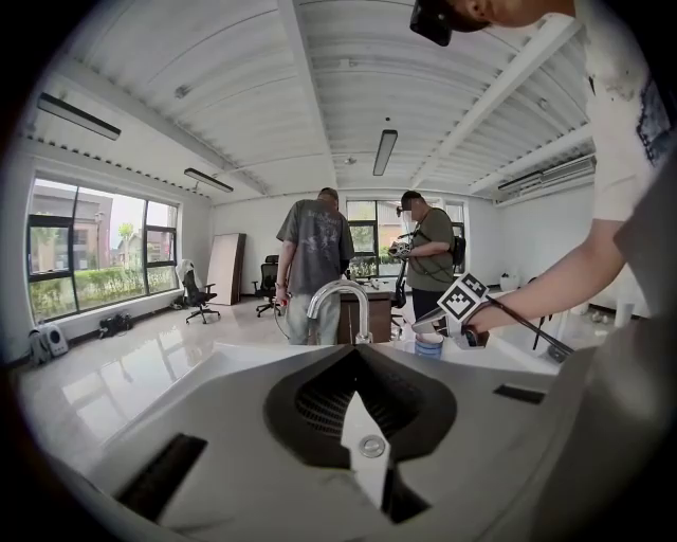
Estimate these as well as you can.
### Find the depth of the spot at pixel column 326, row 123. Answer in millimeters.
1612 mm

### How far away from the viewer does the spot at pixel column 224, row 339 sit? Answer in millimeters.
1688 mm

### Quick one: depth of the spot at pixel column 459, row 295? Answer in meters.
0.257 m

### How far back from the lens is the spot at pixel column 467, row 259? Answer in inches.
140.6 in

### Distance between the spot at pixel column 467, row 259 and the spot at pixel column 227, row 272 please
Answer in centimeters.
585.8 cm

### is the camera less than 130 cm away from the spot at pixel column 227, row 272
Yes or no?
No

